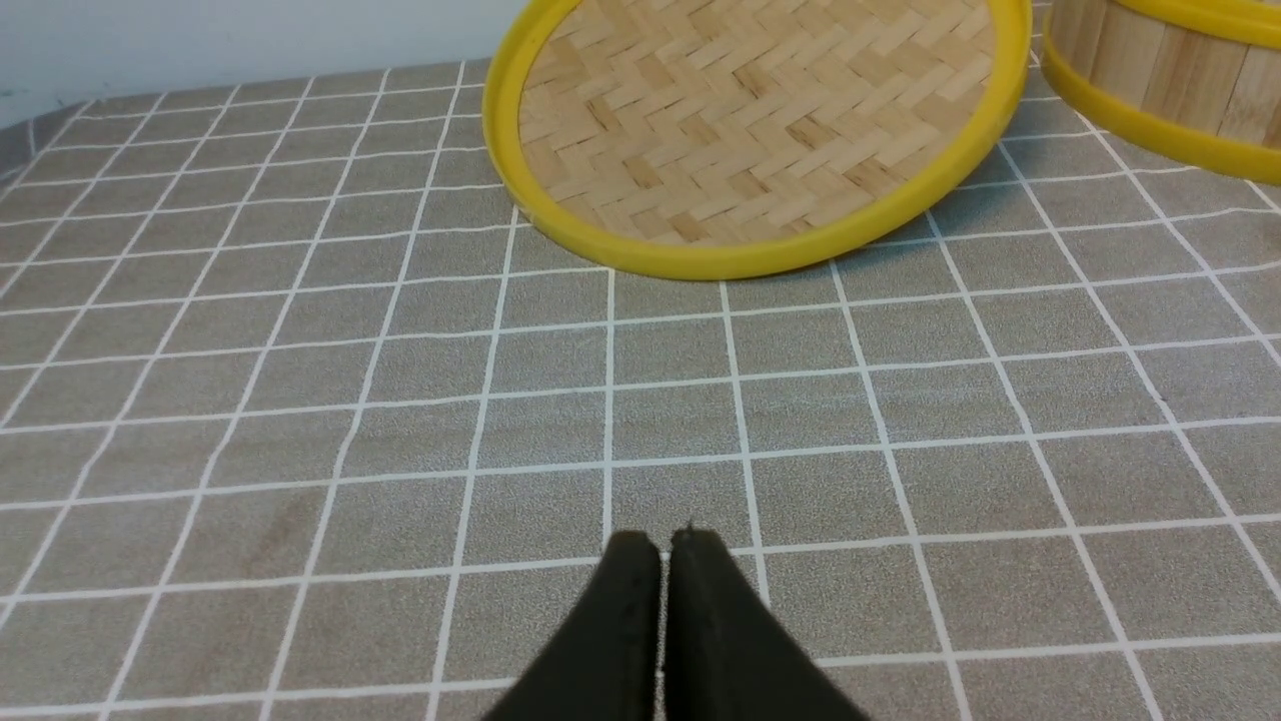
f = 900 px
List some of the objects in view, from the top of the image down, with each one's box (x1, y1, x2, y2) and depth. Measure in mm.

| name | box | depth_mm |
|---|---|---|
| round woven bamboo tray | [482, 0, 1031, 279] | 446 |
| round woven bamboo tray | [1042, 0, 1281, 183] | 400 |

